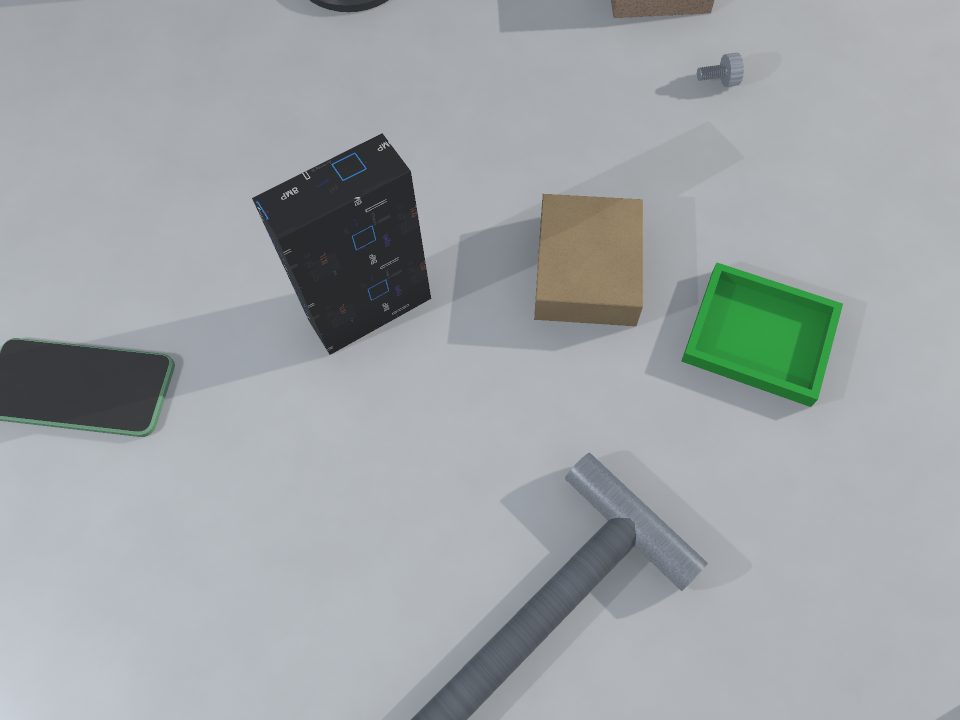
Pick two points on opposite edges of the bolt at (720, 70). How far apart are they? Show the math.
Physical span: about 4.0 cm
Opposite edges: (697, 73), (743, 68)
Apparent span = sqrt((743 - 697)^2 + (73 - 68)^2) = 46 px
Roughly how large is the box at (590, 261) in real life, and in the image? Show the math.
Physical span: about 10.6 cm
Opposite edges: (587, 322), (595, 197)
Apparent span = sqrt((595 - 587)^2 + (322 - 197)^2) = 125 px
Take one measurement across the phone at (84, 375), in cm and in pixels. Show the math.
Physical span: about 6.9 cm
Opposite edges: (79, 429), (88, 346)
Apparent span = sqrt((88 - 79)^2 + (429 - 346)^2) = 83 px
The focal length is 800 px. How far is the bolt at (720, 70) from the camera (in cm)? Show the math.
Depth = focal length * physical span / apparent span = 800 * 4.0 / 46 = 69.6 cm
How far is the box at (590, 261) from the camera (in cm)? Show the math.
Depth = focal length * physical span / apparent span = 800 * 10.6 / 125 = 67.8 cm
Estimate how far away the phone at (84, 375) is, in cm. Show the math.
Depth = focal length * physical span / apparent span = 800 * 6.9 / 83 = 66.5 cm
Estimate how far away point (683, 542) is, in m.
0.550
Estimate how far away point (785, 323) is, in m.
0.641
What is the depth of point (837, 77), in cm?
75.2
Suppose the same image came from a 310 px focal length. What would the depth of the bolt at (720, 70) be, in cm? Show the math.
Depth = focal length * physical span / apparent span = 310 * 4.0 / 46 = 27.0 cm
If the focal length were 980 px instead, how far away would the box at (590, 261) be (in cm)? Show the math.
Depth = focal length * physical span / apparent span = 980 * 10.6 / 125 = 83.1 cm
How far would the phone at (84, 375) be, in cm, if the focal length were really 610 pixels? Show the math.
Depth = focal length * physical span / apparent span = 610 * 6.9 / 83 = 50.7 cm
